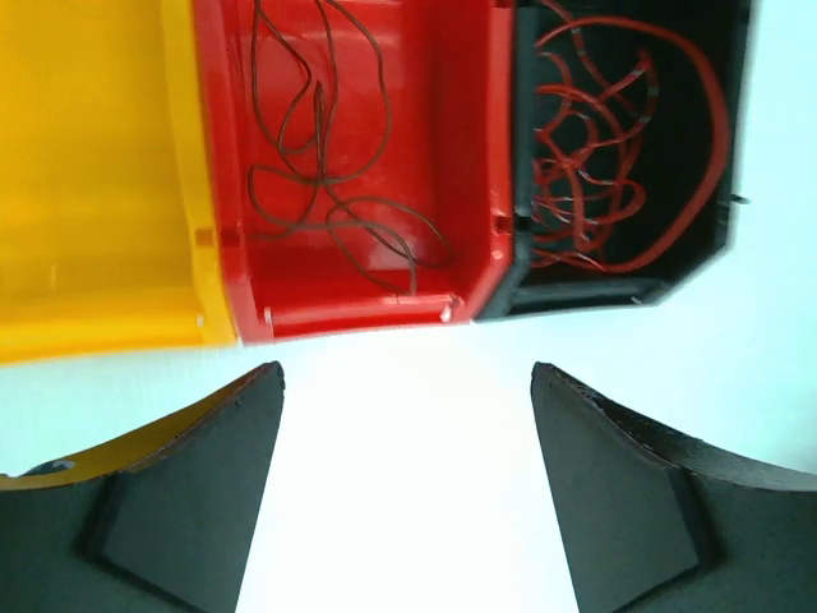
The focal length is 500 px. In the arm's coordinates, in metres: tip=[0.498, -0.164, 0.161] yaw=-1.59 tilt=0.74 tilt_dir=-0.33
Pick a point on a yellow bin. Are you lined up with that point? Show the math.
Yellow bin: pixel (109, 236)
Going straight down, the gripper lands at: (354, 311)
Gap right in the picture: about -0.115 m
Gap up in the picture: about 0.036 m
Picture right, in the arm's axes = (cos(yaw), sin(yaw)) = (cos(-1.59), sin(-1.59)) = (-0.019, -1.000)
Picture up, in the arm's axes = (-sin(yaw), cos(yaw)) = (1.000, -0.019)
Move = gap right * picture right + gap up * picture up = -0.115 * (-0.019, -1.000) + 0.036 * (1.000, -0.019) = (0.038, 0.114) m
Target = tip + move = (0.498, -0.164) + (0.038, 0.114) = (0.536, -0.050) m
Distance to move = sqrt(0.038^2 + 0.114^2) = 0.120 m
Lined up (within 0.02 m)? 0.120 >= 0.02, so no
